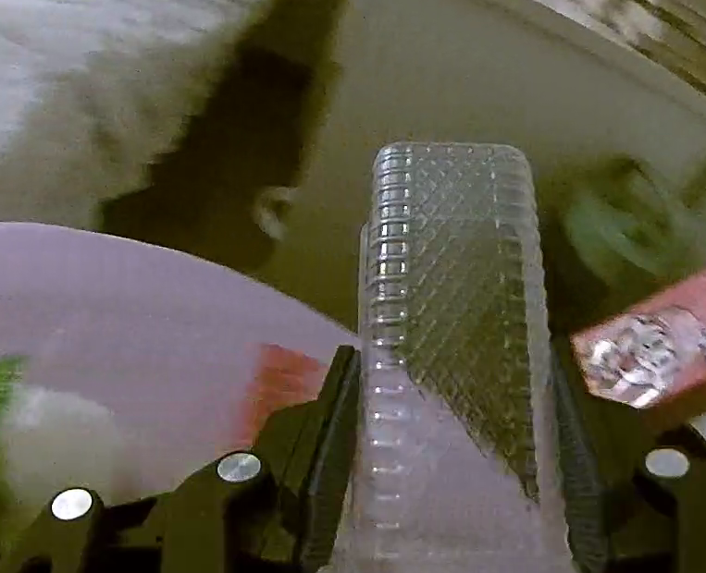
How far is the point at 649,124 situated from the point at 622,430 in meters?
0.75

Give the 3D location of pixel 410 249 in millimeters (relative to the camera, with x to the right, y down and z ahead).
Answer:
(12, -8, 124)

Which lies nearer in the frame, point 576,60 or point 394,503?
point 394,503

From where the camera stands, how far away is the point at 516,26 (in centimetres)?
62.3

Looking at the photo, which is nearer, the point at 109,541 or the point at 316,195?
the point at 109,541

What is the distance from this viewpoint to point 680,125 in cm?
68.8

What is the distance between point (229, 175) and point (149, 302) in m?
1.09

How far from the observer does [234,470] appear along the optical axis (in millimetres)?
82

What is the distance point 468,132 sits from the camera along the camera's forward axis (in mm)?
725

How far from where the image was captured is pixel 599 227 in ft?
2.09

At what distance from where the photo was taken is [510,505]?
0.10 metres

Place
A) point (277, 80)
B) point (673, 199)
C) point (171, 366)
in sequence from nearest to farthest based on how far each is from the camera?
point (171, 366) < point (673, 199) < point (277, 80)

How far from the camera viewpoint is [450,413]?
0.11m

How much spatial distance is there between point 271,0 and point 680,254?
3.409 feet

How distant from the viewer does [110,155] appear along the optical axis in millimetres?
670

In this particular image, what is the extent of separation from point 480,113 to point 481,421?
26.18 inches

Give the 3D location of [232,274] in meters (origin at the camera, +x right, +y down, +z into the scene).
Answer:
(-0.083, -0.007, 0.388)

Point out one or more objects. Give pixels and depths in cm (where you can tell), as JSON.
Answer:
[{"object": "white cabinet", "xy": [514, 66], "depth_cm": 65.7}, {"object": "lilac round bin", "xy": [116, 287], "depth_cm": 34.2}, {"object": "clear ribbed plastic container", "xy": [453, 306]}, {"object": "pink carton", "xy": [671, 343], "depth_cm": 20.9}]
